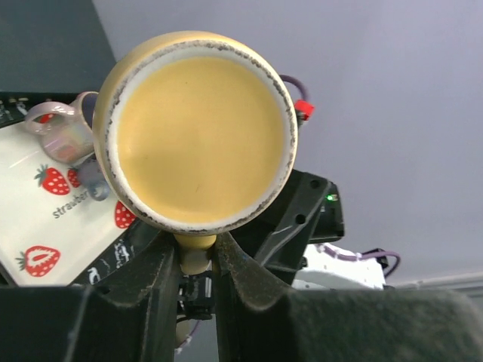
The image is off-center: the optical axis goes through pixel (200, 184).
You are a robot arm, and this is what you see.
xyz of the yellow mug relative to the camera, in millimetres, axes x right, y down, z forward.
(-1, -17, 90)
